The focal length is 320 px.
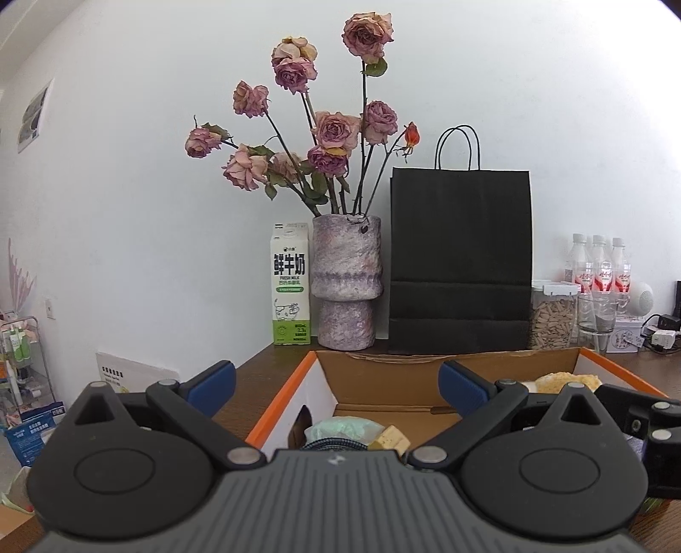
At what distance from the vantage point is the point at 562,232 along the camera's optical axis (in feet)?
1.812

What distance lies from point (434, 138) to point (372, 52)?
28.6 cm

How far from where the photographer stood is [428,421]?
311mm

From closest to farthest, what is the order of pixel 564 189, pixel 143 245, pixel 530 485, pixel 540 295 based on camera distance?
pixel 530 485 < pixel 540 295 < pixel 564 189 < pixel 143 245

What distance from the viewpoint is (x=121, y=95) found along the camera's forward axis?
745mm

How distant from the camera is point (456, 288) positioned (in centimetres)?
51.5

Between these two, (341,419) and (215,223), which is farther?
(215,223)

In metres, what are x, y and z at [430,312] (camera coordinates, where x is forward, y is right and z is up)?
(0.526, 0.158, -0.048)

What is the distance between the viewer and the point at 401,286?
1.749 feet

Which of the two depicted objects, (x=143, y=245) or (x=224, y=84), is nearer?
(x=224, y=84)

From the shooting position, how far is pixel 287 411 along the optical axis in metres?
0.226

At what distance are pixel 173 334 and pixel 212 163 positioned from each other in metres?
0.465

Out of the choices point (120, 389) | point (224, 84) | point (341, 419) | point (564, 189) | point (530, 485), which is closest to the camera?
point (530, 485)

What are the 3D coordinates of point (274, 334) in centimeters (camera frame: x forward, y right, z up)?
(60.1, -12.3, -9.5)

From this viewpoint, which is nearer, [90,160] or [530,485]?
[530,485]

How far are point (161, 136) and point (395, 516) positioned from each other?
0.966m

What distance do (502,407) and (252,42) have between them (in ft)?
3.027

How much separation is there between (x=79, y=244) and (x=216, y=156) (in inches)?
26.14

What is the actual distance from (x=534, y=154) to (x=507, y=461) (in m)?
0.704

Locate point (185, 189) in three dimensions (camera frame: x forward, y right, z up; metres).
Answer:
(0.728, -0.392, 0.246)

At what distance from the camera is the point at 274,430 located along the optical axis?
0.195 meters

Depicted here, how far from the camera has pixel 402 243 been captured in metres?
0.530

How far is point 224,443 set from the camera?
63 mm
